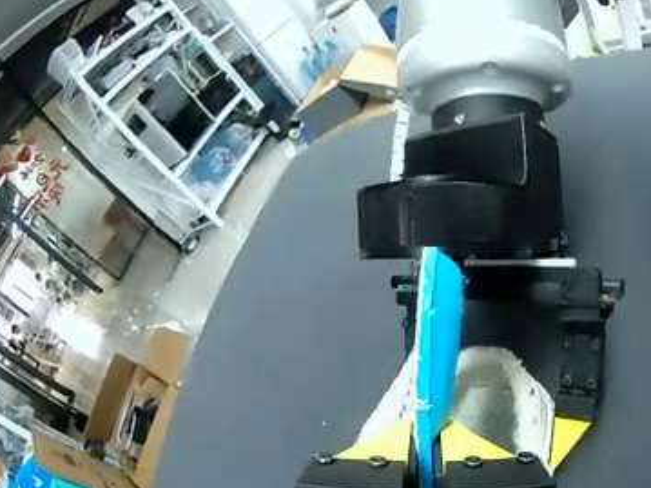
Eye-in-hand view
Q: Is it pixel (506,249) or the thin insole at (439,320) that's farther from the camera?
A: Pixel (506,249) is more distant.
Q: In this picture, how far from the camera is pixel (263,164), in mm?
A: It's 3334 mm away.
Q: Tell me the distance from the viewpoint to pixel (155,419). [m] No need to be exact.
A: Looks like 1.34 m.
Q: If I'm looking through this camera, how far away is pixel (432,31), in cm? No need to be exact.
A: About 16 cm.
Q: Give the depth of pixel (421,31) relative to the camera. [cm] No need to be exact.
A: I'd estimate 16 cm.
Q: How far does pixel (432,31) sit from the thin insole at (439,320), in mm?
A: It's about 136 mm.
